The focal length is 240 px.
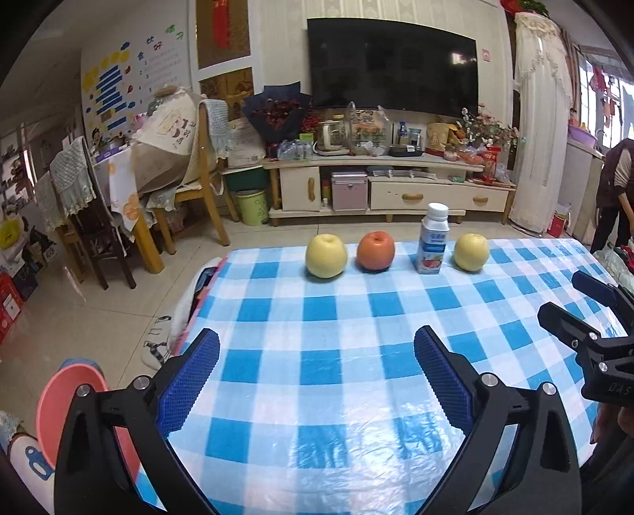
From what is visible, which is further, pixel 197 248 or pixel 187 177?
pixel 197 248

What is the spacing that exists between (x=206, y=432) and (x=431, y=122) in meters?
1.944

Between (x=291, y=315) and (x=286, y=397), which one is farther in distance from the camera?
(x=291, y=315)

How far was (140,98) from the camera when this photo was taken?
49.99 inches

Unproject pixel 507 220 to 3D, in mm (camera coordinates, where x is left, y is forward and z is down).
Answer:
(-1500, 1490, -337)

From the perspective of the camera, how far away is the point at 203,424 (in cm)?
23.3

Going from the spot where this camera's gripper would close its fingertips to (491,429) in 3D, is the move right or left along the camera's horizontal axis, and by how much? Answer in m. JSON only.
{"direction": "right", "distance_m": 0.047}

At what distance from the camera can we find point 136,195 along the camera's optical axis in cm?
103.4

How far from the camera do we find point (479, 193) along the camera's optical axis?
4.488 ft

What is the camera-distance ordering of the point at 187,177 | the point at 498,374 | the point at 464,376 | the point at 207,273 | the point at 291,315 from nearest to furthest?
the point at 464,376
the point at 498,374
the point at 291,315
the point at 207,273
the point at 187,177

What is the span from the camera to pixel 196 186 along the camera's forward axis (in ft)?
4.046

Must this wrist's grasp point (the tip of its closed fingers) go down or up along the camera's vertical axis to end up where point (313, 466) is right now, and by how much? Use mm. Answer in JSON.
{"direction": "down", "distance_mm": 187}

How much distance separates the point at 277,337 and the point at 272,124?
1.315 meters

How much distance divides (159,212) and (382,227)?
4.735 feet

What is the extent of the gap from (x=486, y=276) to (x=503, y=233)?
1403mm

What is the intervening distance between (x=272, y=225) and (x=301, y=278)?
1250 millimetres

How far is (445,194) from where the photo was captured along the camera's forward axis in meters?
1.404

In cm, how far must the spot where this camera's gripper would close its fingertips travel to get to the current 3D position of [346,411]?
19.2

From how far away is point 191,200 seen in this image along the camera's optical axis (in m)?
1.760

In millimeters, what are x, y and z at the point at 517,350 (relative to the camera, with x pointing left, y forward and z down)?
(-321, 276, 142)

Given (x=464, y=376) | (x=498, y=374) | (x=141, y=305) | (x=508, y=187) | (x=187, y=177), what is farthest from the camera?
(x=508, y=187)

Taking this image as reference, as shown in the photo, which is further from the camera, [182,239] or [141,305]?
[182,239]

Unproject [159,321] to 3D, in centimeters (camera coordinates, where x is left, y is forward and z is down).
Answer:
(49.5, 62.8, 18.3)

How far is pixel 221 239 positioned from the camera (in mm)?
1443

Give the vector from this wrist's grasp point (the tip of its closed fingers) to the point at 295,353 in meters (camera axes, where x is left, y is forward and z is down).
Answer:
(0.033, 0.200, 0.095)

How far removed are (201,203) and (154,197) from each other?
2.025ft

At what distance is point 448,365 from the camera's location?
0.251ft
